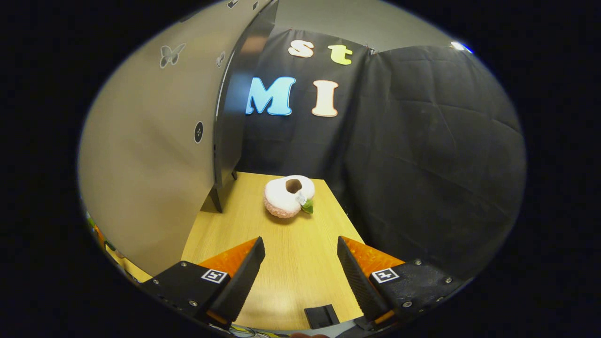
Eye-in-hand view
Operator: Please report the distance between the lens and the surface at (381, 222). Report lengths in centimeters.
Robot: approximately 70.8 centimeters
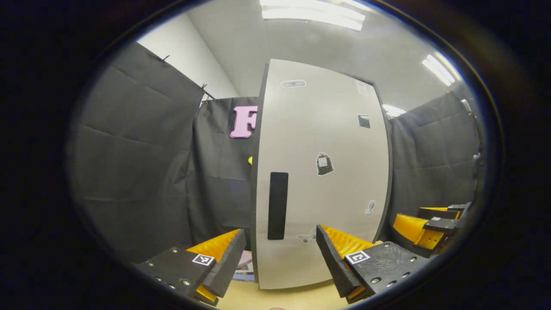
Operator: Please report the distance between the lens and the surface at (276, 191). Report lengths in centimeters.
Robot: approximately 29.8 centimeters
